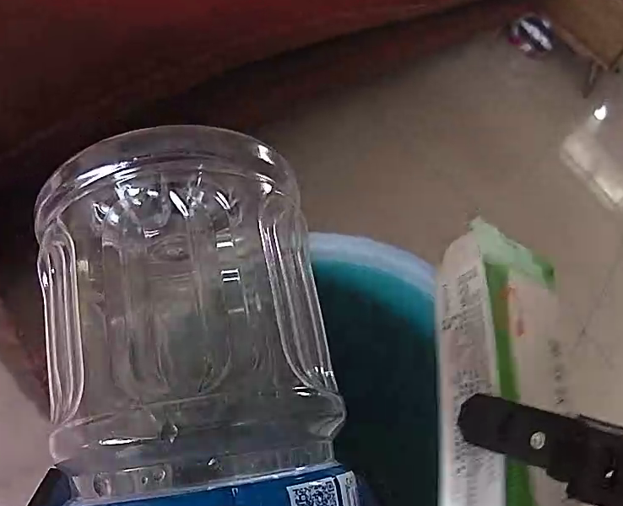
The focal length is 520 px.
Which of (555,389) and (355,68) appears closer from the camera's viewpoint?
(555,389)

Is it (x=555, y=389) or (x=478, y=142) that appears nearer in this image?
(x=555, y=389)

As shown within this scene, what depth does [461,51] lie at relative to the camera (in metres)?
1.43

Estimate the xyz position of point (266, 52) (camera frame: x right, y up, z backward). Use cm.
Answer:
(-4.5, 24.3, -59.3)

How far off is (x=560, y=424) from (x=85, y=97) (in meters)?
0.43

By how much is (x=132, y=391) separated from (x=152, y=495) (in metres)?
0.02

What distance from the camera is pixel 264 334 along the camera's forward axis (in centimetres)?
10.0

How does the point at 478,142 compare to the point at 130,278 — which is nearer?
the point at 130,278

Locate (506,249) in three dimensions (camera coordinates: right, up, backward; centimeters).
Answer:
(8.6, 0.4, -21.6)

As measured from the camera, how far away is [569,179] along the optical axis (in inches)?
49.31

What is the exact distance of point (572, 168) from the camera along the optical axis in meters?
1.29

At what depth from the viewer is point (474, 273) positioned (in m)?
0.20

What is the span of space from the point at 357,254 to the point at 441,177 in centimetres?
81.8

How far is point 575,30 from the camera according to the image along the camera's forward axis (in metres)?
1.49

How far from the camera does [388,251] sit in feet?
0.98

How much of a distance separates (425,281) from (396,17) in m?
0.60

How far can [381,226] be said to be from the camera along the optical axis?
91.9 centimetres

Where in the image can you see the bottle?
[197, 444]
